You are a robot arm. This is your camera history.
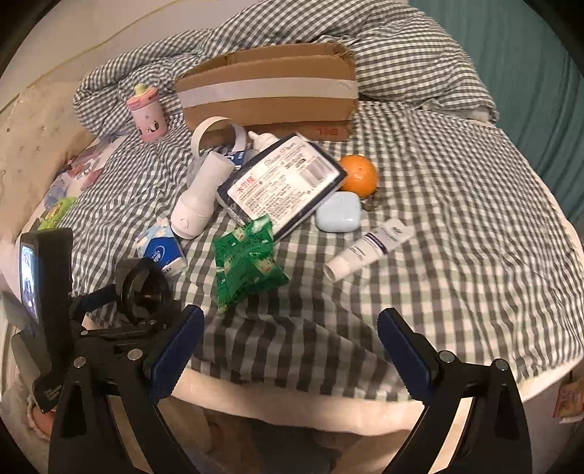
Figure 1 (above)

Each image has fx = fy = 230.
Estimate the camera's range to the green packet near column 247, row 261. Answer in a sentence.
The range from the camera to the green packet near column 247, row 261 is 17.7 centimetres.
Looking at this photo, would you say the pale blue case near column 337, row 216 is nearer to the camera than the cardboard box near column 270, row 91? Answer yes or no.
Yes.
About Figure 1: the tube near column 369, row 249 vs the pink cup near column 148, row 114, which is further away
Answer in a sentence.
Of the tube near column 369, row 249 and the pink cup near column 148, row 114, the one sitting further away is the pink cup.
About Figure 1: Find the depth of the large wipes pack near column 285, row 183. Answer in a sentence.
The large wipes pack near column 285, row 183 lies at roughly 21.6 centimetres from the camera.
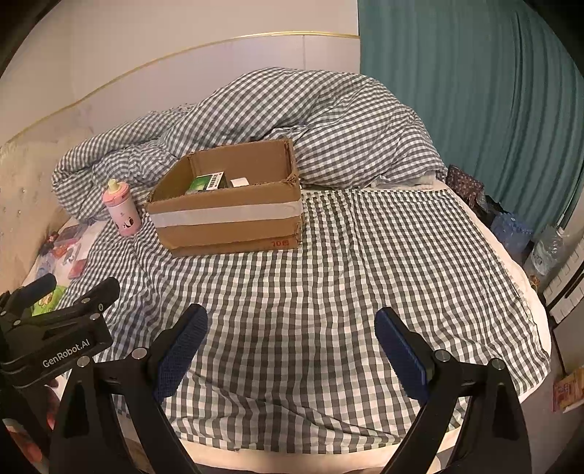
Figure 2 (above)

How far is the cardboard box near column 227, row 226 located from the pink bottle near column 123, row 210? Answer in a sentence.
A string stretched from the cardboard box near column 227, row 226 to the pink bottle near column 123, row 210 would measure 34.2 centimetres.
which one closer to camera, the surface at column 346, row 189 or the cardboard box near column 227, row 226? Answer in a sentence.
Weighing the surface at column 346, row 189 against the cardboard box near column 227, row 226 for camera distance, the nearer is the cardboard box near column 227, row 226.
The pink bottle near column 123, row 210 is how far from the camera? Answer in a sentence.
The pink bottle near column 123, row 210 lies at roughly 44.8 centimetres from the camera.
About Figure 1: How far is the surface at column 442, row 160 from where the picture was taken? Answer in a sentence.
The surface at column 442, row 160 sits 27.4 centimetres from the camera.
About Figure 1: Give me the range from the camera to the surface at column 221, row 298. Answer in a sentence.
Looking through the camera, the surface at column 221, row 298 is about 18.0 centimetres away.
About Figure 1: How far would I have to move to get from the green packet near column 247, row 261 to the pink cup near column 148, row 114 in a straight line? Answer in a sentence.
The Euclidean distance from the green packet near column 247, row 261 to the pink cup near column 148, row 114 measures 49.7 centimetres.
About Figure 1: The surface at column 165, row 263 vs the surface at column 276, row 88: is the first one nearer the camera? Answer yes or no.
Yes.
